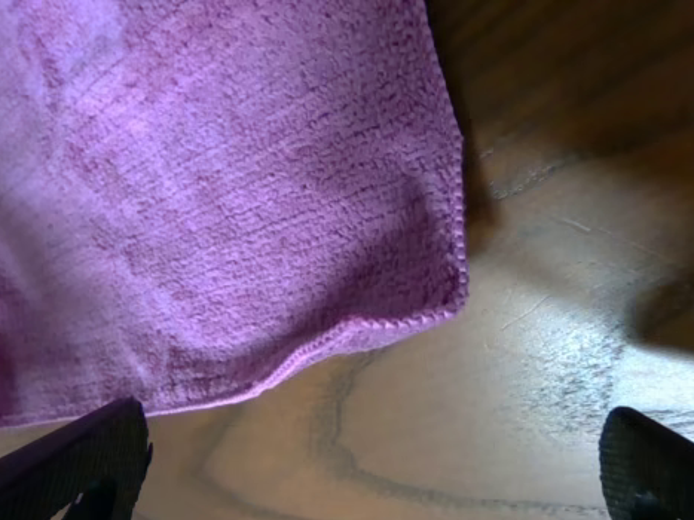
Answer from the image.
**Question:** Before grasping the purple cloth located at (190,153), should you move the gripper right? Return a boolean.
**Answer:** False

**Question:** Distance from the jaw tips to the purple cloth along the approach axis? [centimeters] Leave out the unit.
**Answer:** 8.8

